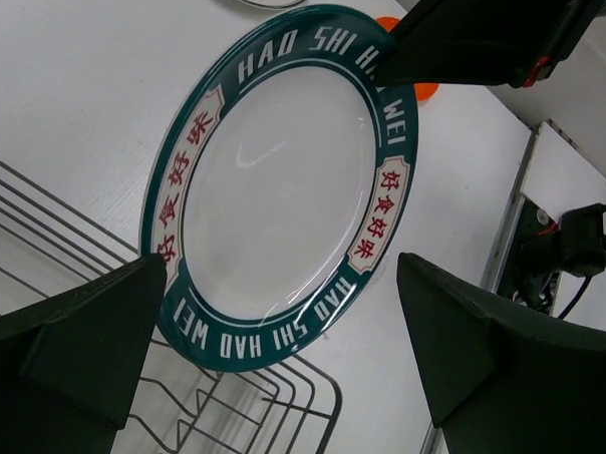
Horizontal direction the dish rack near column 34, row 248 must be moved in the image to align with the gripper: right.
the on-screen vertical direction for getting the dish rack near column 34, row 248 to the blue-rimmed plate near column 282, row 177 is up
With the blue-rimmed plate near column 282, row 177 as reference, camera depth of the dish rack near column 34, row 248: farther.
